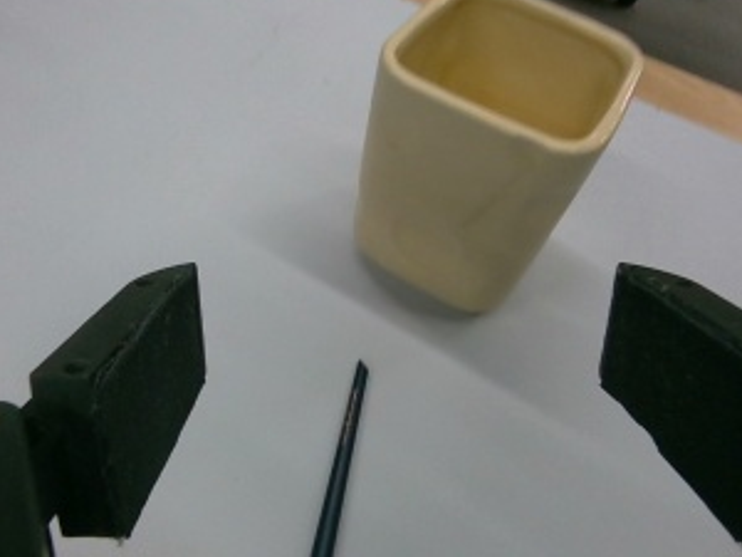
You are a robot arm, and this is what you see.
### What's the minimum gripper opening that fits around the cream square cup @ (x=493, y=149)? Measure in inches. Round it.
It's about 3 inches across.

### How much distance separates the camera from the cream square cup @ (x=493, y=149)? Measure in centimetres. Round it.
17 centimetres or so.

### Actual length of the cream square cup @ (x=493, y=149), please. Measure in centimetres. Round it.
I'd guess 13 centimetres.

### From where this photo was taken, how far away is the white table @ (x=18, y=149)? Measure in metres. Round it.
0.28 metres, roughly.

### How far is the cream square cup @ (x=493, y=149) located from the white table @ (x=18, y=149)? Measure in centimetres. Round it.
Around 25 centimetres.

